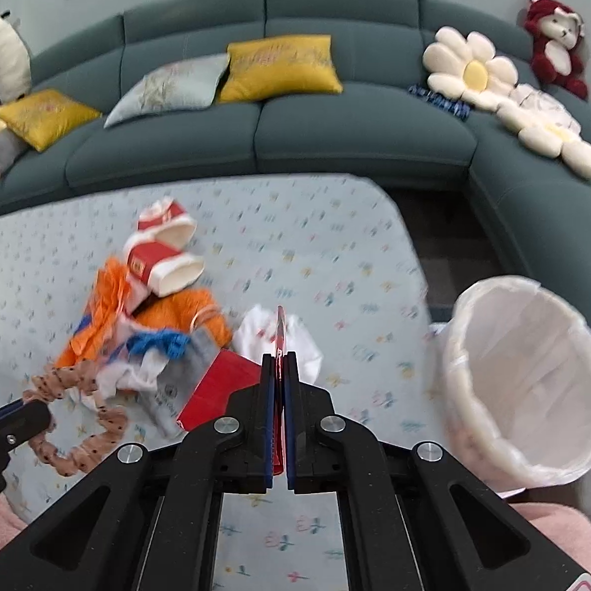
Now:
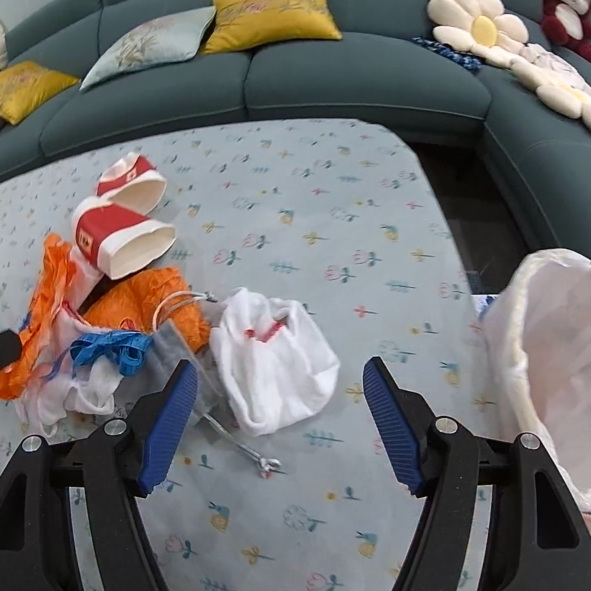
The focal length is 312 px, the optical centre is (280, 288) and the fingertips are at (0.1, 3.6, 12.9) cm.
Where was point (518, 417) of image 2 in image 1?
[457, 400]
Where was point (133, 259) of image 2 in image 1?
[175, 282]
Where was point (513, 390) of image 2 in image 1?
[453, 380]
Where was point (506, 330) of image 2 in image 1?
[449, 337]
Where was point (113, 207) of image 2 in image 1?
[157, 242]
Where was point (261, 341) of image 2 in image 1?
[268, 341]
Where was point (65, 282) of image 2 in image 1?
[122, 295]
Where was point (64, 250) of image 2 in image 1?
[122, 272]
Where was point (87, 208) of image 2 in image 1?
[138, 242]
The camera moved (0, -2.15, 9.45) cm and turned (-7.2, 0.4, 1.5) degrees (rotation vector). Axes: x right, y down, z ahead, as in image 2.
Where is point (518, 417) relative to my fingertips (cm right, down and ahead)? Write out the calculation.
In image 1: (457, 400)
Lens distortion: too large to triangulate
Depth ≈ 14.9 cm
Right of the camera ≈ 16.0 cm
Down from the camera ≈ 8.7 cm
From the fingertips = (right, down, depth) - fingertips = (16.0, 8.7, 14.9) - (0.1, 3.6, 12.9) = (15.9, 5.1, 2.0) cm
Between the fingers? no
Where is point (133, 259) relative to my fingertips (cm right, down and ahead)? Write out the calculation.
In image 1: (175, 282)
Lens distortion: too large to triangulate
Depth ≈ 23.3 cm
Right of the camera ≈ -11.9 cm
Down from the camera ≈ -2.4 cm
From the fingertips = (right, down, depth) - fingertips = (-11.9, -2.4, 23.3) - (0.1, 3.6, 12.9) = (-12.0, -6.0, 10.4) cm
Between the fingers? no
